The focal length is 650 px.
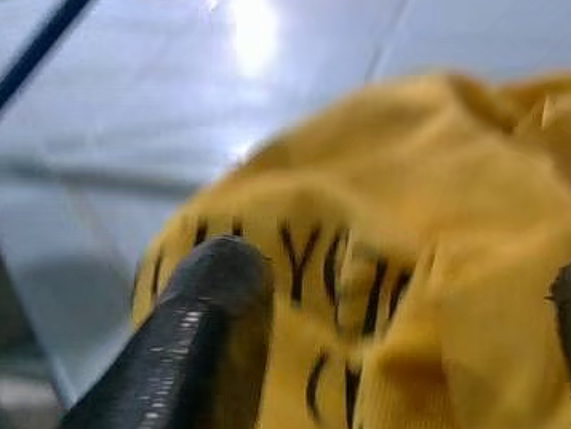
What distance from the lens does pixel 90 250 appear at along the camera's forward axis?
0.844 feet

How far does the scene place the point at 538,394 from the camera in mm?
106

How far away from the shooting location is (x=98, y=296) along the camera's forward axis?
0.787 feet

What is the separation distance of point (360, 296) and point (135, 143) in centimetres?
18.1

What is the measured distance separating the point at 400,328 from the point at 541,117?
0.123m

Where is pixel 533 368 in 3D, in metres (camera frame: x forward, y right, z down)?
(0.110, 0.043, 0.027)

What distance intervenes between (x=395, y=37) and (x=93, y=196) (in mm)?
189

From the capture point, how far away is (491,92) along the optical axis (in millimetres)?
226

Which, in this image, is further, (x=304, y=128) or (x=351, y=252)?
(x=304, y=128)

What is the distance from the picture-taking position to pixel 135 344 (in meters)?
0.074

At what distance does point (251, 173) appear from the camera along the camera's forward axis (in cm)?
21.5

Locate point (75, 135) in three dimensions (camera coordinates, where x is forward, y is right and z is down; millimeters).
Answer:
(311, -94, -35)

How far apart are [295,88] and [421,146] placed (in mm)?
146

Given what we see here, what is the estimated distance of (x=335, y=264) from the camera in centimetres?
16.1

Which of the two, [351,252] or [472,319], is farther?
[351,252]

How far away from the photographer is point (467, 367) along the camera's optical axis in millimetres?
114

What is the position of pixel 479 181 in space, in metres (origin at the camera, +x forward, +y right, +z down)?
(0.175, 0.053, -0.009)

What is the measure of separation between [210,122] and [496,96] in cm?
14.1

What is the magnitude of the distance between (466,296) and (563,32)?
29.6cm

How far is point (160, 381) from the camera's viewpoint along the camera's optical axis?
6.5cm

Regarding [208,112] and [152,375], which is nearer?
[152,375]

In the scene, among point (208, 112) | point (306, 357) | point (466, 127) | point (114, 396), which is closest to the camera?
point (114, 396)

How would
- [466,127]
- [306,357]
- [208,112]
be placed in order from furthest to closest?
[208,112] > [466,127] > [306,357]
